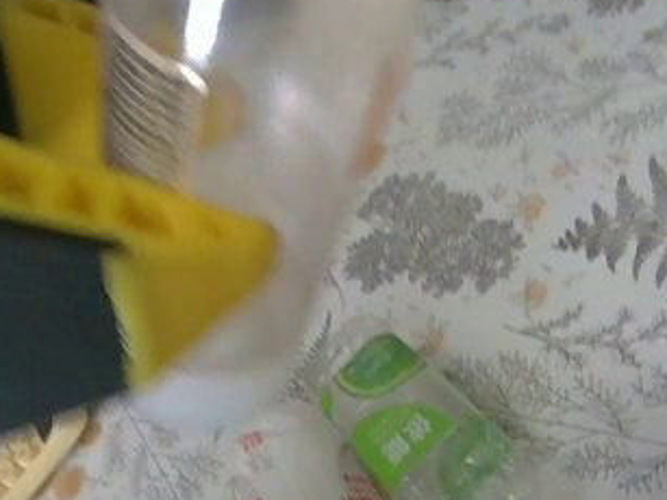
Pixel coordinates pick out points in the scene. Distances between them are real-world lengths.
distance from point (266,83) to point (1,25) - 8 cm
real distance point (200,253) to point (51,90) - 7 cm
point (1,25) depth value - 19 cm
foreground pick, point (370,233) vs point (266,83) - Point (266,83)
